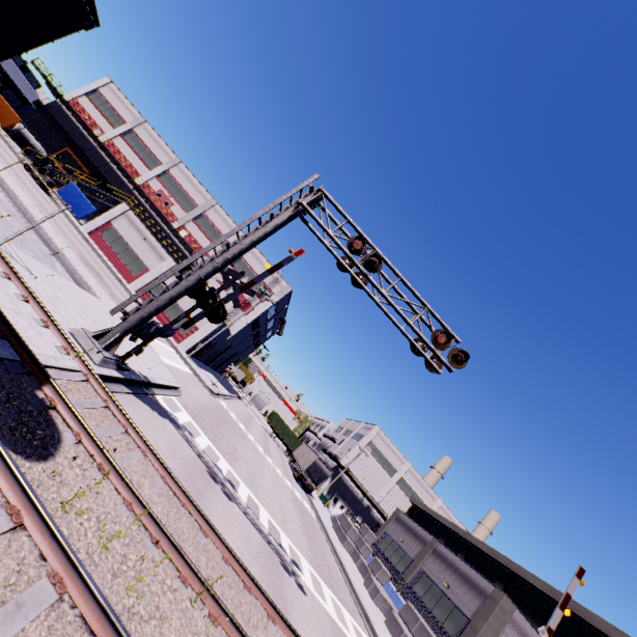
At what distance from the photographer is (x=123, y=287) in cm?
2997

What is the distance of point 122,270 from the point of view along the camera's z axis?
34096mm

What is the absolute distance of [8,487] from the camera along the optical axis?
12.7 feet

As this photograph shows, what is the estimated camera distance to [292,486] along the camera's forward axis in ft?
108

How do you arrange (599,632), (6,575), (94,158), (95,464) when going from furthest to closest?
1. (94,158)
2. (599,632)
3. (95,464)
4. (6,575)

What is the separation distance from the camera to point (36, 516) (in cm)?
384

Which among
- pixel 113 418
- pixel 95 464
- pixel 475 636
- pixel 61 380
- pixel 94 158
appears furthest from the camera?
pixel 94 158

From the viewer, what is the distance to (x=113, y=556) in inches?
190

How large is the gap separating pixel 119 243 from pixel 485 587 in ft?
140

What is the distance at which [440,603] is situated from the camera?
23.0 meters

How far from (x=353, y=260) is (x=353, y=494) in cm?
5387

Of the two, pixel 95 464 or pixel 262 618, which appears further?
pixel 262 618

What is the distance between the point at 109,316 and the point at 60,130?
44.8 meters

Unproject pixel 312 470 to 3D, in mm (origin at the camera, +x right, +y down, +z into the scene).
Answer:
(-822, 22012, 48103)

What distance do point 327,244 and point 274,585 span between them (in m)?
10.9

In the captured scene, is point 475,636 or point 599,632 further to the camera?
point 599,632

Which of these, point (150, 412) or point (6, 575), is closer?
point (6, 575)

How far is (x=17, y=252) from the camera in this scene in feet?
33.9

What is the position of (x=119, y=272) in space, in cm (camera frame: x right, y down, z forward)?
(-2025, -471, 3397)

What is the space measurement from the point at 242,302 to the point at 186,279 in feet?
109

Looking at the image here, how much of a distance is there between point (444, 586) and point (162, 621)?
26593mm

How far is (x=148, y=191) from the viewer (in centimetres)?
4496

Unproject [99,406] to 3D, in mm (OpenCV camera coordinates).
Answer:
(-4995, 1995, 7591)
